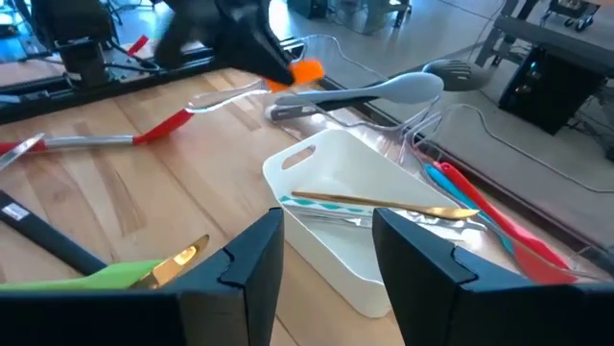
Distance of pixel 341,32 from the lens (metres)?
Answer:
3.393 m
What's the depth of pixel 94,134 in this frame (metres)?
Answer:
0.456 m
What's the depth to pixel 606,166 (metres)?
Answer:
2.189 m
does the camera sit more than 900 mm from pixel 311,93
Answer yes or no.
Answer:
no
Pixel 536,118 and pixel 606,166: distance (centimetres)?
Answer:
55.3 cm
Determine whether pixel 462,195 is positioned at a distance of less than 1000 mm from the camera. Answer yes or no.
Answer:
yes
